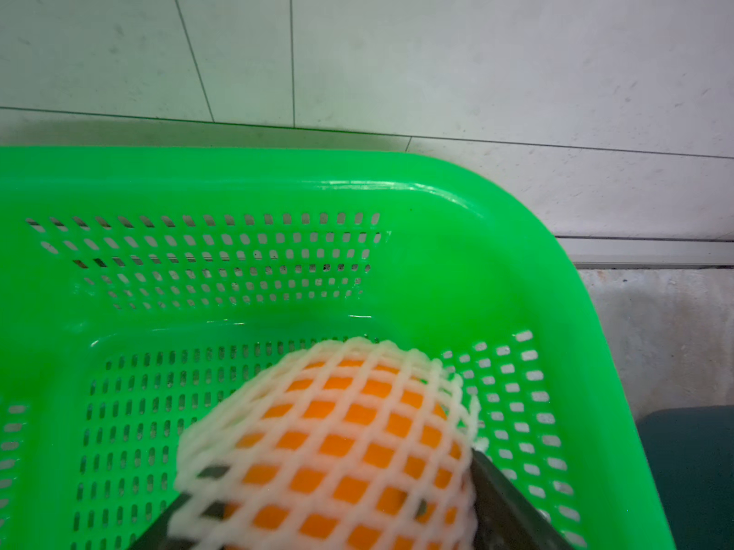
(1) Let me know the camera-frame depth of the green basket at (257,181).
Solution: 10.5cm
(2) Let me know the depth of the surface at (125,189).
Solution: 9.8cm
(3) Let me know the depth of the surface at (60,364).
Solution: 14.5cm
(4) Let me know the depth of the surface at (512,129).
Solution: 16.1cm
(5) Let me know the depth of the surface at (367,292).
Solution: 17.6cm
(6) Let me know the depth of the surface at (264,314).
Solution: 17.6cm
